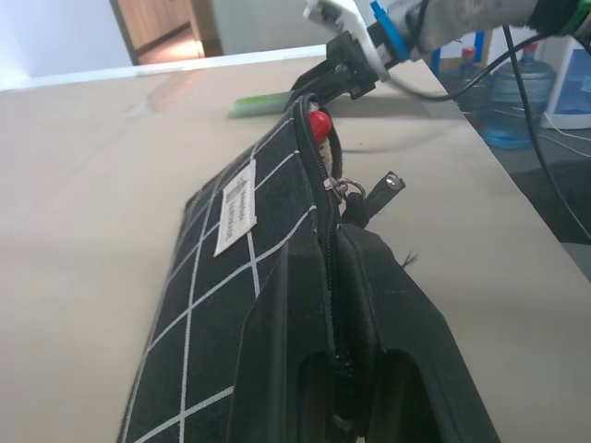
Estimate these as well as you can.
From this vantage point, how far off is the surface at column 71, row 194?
13.7 inches
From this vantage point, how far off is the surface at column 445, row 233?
9.0 inches
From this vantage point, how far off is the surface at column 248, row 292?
4.9 inches
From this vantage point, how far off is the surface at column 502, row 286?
7.5 inches
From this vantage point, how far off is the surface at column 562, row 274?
7.5 inches
